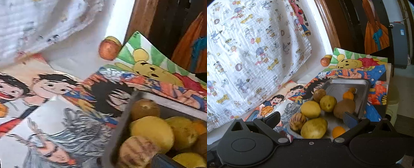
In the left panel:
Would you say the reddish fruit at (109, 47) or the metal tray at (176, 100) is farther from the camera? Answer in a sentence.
Of the reddish fruit at (109, 47) and the metal tray at (176, 100), the one farther from the camera is the reddish fruit.
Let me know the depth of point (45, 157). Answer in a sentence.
Point (45, 157) is at a depth of 25.8 centimeters.
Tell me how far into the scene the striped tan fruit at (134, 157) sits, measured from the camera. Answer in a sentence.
From where the picture was taken, the striped tan fruit at (134, 157) is about 25.7 centimeters away.
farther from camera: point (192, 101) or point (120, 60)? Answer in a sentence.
Of point (192, 101) and point (120, 60), the more distant from the viewpoint is point (120, 60).
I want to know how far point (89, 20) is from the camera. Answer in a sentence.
Point (89, 20) appears at a camera distance of 61.5 centimeters.
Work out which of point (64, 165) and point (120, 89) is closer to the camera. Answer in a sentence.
Between point (64, 165) and point (120, 89), the one closer to the camera is point (64, 165).
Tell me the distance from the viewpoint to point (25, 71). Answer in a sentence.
Seen from the camera, point (25, 71) lies at a depth of 45.6 centimeters.
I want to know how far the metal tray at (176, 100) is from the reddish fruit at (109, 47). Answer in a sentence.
The reddish fruit at (109, 47) lies at a distance from the metal tray at (176, 100) of about 27.6 centimeters.
